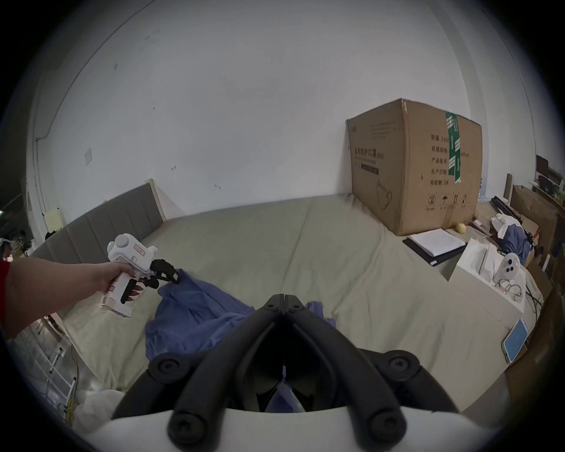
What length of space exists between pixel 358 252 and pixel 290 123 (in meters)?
0.857

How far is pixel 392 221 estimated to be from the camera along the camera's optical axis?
0.576 m

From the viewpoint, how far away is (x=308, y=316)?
80 mm

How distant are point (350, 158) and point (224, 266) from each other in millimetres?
984

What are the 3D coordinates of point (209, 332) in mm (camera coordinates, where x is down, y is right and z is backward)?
(232, -159, -294)

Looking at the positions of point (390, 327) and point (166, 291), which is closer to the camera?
point (390, 327)

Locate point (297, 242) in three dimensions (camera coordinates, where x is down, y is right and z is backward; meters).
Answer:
(0.057, 0.057, -0.607)

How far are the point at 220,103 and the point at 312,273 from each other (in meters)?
1.126

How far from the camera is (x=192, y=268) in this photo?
1.768 ft

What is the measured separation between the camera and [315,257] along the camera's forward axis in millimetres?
512

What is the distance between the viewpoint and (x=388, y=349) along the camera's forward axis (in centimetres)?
21.4

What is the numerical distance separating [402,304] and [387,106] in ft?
2.063

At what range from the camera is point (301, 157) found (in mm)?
1011

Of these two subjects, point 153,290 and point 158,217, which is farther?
point 158,217

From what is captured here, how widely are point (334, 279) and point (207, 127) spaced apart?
114.9 cm

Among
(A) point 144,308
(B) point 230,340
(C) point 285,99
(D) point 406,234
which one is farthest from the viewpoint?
(C) point 285,99

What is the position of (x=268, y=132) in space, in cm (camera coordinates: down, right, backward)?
(-59.2, -8.4, -94.6)

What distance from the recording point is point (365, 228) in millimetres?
620

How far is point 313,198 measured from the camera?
1049mm

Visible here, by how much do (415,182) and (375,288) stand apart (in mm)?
391

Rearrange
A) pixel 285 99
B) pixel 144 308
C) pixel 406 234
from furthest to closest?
pixel 285 99
pixel 406 234
pixel 144 308

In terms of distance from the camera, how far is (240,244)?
2.136 feet

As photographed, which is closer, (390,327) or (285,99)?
(390,327)
